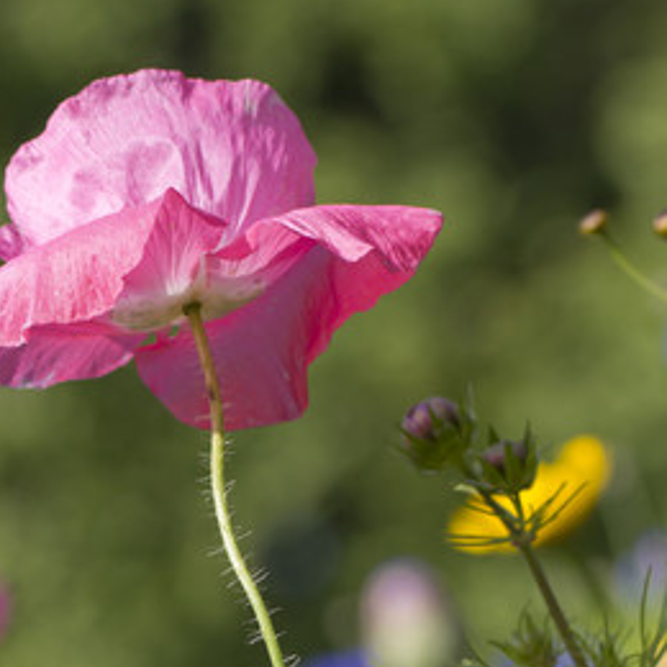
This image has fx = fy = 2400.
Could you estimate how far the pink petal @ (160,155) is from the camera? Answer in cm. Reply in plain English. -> About 32 cm.
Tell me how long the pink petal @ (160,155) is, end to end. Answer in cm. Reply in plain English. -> 4 cm end to end.
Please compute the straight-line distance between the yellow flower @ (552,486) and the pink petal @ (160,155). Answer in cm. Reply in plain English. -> Looks like 19 cm.
